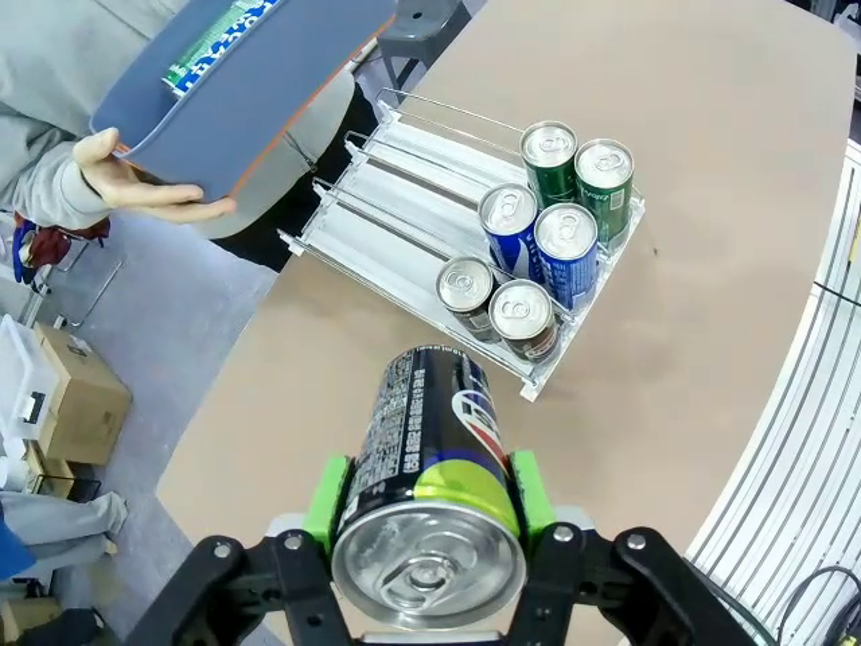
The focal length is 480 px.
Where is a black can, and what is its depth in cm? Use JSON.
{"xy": [428, 555], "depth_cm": 10.8}
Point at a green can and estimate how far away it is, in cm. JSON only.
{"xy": [606, 162], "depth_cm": 38.4}
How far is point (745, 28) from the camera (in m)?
0.521
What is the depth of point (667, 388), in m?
0.451
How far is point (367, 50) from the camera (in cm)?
197.1
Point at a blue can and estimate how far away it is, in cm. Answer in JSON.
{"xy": [567, 229], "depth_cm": 37.9}
